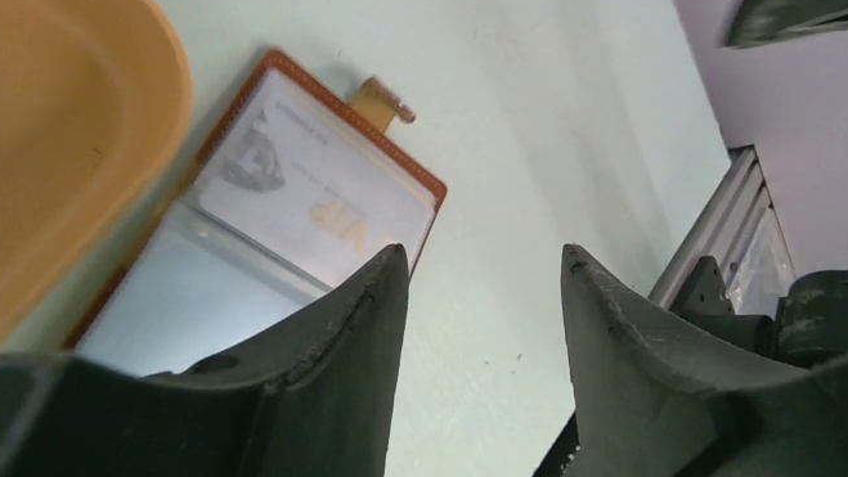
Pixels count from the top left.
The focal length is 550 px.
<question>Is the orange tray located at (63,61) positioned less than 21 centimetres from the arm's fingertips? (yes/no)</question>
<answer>Yes</answer>
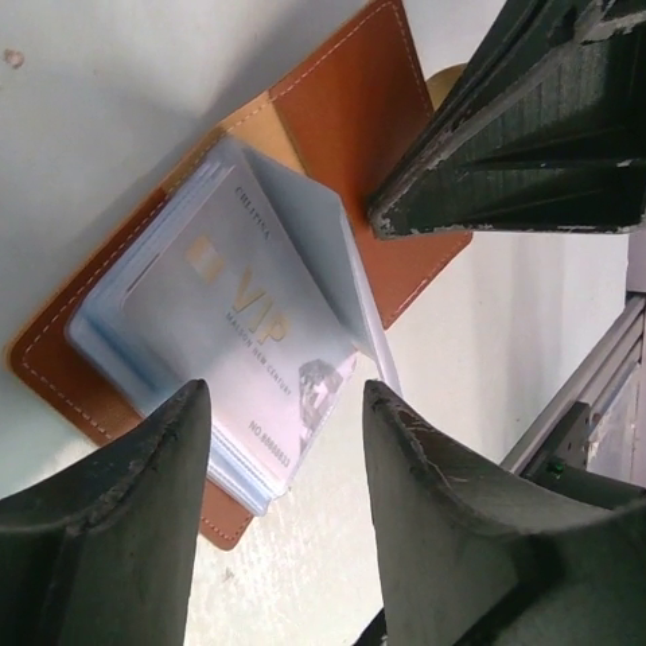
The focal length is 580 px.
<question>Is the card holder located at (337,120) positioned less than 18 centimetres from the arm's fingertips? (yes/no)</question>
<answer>Yes</answer>
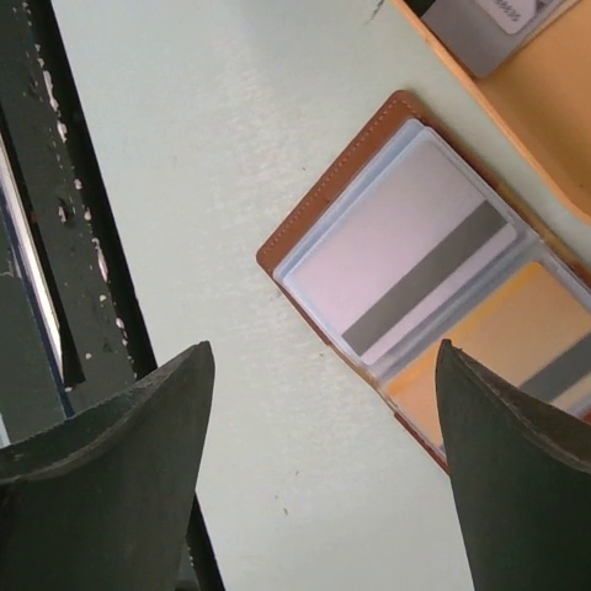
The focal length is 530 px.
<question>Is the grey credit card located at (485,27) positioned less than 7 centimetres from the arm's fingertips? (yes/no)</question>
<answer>No</answer>
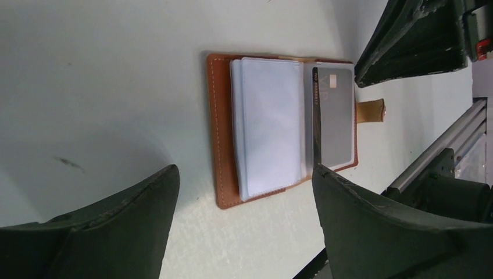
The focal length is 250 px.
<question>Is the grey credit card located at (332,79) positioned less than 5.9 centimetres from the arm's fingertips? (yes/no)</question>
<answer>No</answer>
